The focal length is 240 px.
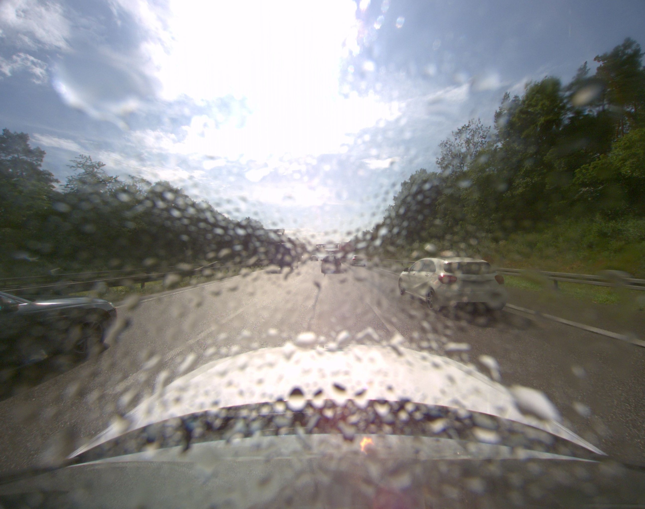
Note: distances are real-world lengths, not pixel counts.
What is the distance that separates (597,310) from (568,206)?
598 inches

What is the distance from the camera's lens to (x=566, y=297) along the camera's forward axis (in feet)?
27.5

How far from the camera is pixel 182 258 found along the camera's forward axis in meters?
54.6

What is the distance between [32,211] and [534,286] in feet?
179

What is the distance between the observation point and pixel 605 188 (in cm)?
1527

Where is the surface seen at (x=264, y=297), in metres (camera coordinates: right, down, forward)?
(-2.30, 1.59, 8.81)

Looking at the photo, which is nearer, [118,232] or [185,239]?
[118,232]

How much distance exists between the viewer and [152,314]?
20.9ft

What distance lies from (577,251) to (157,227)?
203ft

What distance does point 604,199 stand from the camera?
1624 cm

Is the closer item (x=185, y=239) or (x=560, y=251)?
(x=560, y=251)

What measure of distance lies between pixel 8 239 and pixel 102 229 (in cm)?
830

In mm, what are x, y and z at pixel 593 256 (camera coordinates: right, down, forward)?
(12871, 158, 11665)

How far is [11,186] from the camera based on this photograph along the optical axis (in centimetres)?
3520

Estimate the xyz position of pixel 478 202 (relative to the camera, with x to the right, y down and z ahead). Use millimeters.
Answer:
(15075, -4946, 23972)

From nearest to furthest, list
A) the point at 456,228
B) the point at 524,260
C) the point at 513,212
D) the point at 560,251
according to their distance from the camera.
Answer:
the point at 560,251
the point at 524,260
the point at 513,212
the point at 456,228

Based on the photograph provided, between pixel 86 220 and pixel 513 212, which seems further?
pixel 86 220

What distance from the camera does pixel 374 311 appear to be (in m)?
6.48

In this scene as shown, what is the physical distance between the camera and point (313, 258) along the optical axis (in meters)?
62.3

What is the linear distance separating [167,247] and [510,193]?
59151 millimetres

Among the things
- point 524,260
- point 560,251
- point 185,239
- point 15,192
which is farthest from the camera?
point 185,239

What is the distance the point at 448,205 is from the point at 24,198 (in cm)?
5448

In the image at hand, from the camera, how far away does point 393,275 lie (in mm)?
17343
